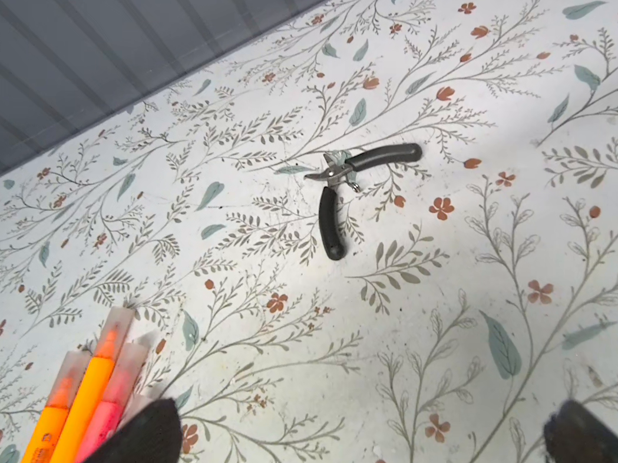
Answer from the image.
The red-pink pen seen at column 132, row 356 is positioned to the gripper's left.
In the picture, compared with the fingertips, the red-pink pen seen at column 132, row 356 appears higher.
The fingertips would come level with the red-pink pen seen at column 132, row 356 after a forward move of 14.1 cm.
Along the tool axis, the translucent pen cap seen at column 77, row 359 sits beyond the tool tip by 15.2 cm.
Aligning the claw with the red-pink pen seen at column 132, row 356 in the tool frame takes 16.0 cm to the left and 13.1 cm down.
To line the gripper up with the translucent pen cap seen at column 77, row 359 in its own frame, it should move 21.0 cm to the left and 14.5 cm down.
